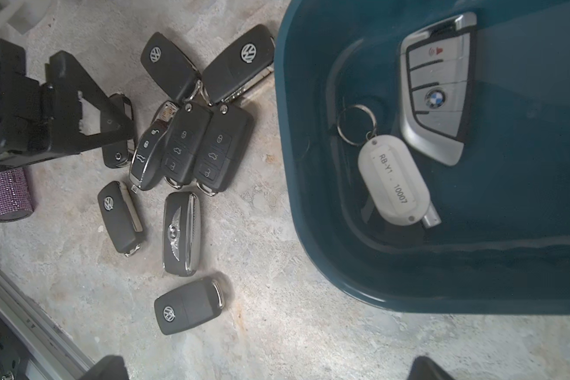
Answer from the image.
The camera is separated from the silver car key at (437,88) by 6.7 inches.
The true length of the white tag at (392,177), not its pixel size, is 2.2 inches.
The silver car key at (437,88) and the storage box at (537,268) are 4.0 inches apart.
